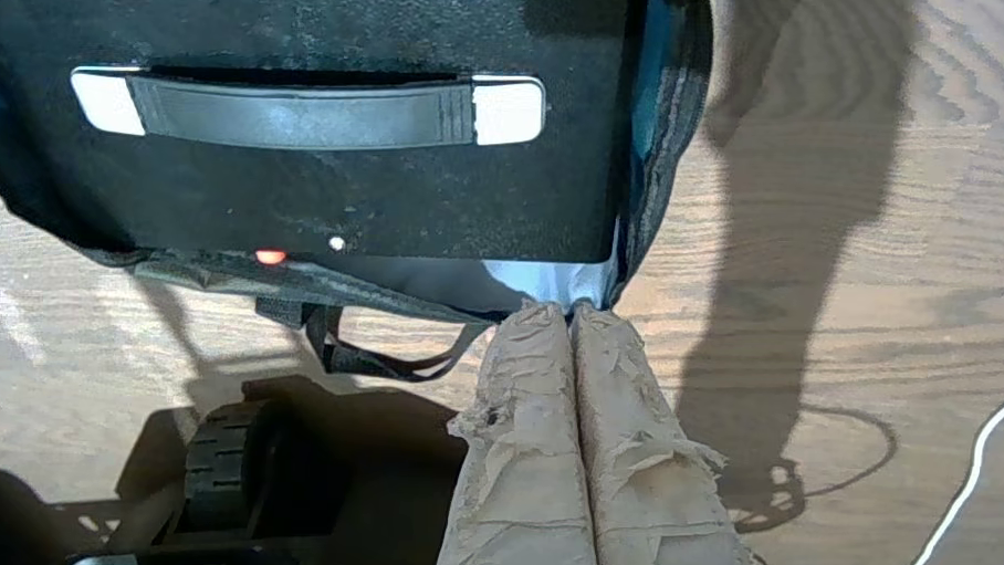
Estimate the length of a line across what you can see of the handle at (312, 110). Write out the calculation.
Physical size ≈ 19.5 cm
Endpoints: (81, 105), (543, 116)
Apparent size = √((543 - 81)² + (116 - 105)²) = 462 px
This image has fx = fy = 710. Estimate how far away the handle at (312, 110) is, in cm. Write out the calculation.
Depth = focal length · physical size / apparent size = 710 · 19.5 / 462 = 30.0 cm
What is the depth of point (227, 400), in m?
0.678
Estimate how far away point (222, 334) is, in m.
0.612
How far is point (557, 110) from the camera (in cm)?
29.3
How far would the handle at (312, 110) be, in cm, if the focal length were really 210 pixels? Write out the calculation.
Depth = focal length · physical size / apparent size = 210 · 19.5 / 462 = 8.9 cm
